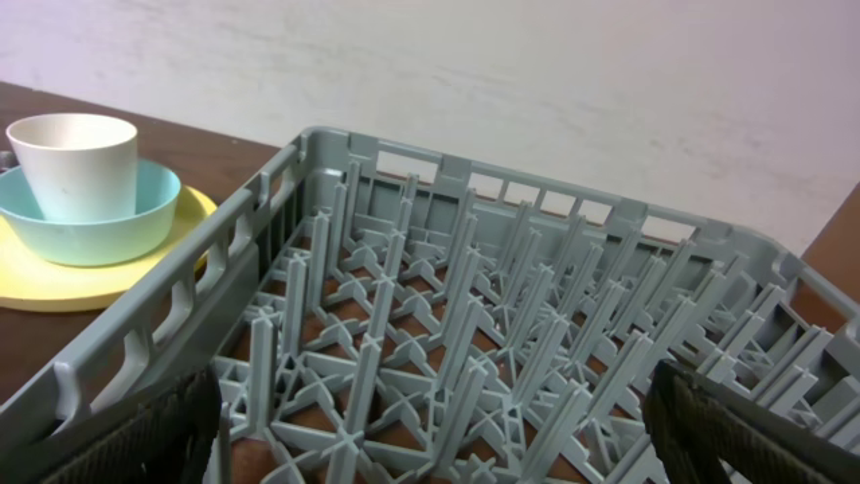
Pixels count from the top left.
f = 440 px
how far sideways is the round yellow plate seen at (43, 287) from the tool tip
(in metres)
left 0.264

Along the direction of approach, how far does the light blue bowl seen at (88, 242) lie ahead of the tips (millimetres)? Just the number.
200

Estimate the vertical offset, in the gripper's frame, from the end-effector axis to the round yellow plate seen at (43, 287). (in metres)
down 0.081

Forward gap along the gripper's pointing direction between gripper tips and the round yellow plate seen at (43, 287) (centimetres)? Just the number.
18.3

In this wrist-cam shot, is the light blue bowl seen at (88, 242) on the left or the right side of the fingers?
left

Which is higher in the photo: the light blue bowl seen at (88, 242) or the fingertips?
the light blue bowl seen at (88, 242)

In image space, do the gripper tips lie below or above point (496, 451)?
above

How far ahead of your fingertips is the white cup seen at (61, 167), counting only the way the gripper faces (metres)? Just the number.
0.218

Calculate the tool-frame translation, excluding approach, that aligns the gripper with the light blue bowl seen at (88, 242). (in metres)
left 0.238, down 0.056

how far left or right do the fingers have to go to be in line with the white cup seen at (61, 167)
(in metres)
left 0.253

